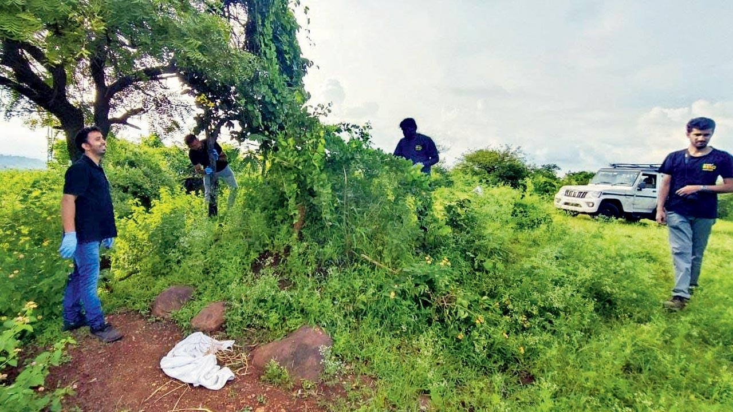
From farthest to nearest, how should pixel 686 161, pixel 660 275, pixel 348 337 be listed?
pixel 660 275
pixel 686 161
pixel 348 337

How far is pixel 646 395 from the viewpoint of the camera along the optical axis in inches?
96.5

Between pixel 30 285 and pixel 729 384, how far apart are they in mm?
5883

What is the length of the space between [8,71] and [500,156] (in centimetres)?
1949

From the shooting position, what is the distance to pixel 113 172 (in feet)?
30.3

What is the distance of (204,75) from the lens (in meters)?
4.53

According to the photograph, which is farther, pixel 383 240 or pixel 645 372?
pixel 383 240

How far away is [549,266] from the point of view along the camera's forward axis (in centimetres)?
380

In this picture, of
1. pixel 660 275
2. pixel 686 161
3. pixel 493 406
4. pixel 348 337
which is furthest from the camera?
pixel 660 275

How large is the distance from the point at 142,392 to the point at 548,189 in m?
15.8

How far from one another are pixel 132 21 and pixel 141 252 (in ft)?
9.55

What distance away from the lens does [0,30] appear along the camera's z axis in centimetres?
280

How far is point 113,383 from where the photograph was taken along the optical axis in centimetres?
277

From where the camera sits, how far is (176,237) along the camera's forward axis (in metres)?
4.63

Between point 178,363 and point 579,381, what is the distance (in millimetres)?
3386

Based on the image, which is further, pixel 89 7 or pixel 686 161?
pixel 686 161

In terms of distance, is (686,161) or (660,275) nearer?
(686,161)

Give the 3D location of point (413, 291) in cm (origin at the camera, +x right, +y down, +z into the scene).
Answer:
(49, 89, 351)

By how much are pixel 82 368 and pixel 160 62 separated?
11.4 ft

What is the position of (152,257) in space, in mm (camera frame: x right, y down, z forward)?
(-2858, 683, 4496)

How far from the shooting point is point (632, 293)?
12.3ft

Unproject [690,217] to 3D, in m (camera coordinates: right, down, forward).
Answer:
(3.58, 0.13, 3.72)

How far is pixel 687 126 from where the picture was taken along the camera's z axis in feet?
12.3
